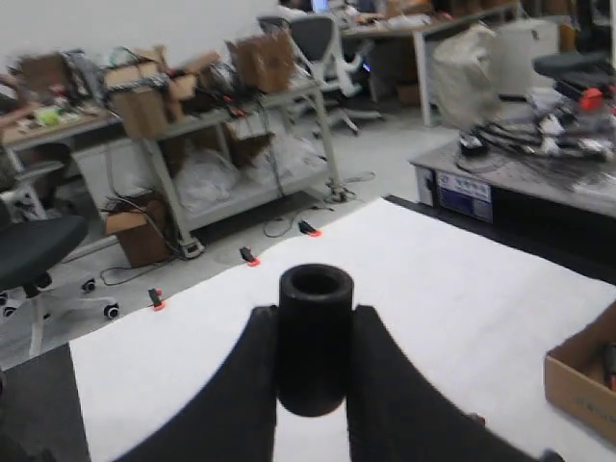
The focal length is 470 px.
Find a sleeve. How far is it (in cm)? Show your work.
Location: (316, 362)
Edges: (309, 417), (318, 262)
Apparent size = sqrt((318 - 309)**2 + (417 - 262)**2) = 155 px
Actual size ~ 3.7 cm
Depth = focal length * actual size / apparent size = 470 * 3.7 / 155 = 11.2 cm
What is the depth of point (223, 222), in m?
2.73
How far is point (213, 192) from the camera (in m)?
2.50
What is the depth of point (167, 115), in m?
2.29
